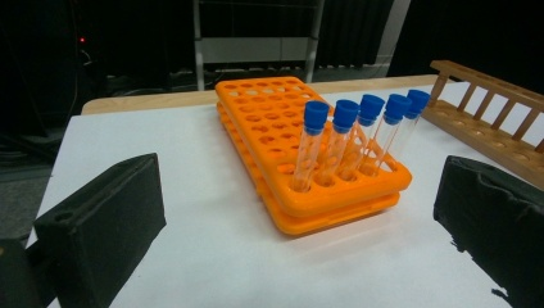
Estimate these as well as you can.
> How long would a straight line from point x=334, y=25 to the orange rack @ x=295, y=202 be?
Going straight from point x=334, y=25 to the orange rack @ x=295, y=202 covers 241.3 cm.
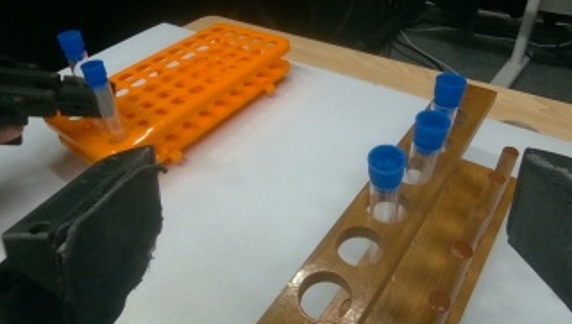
> How long would a straight line from the wooden rack @ x=381, y=278 to point x=224, y=317 be?
Going straight from the wooden rack @ x=381, y=278 to point x=224, y=317 covers 12.7 cm.
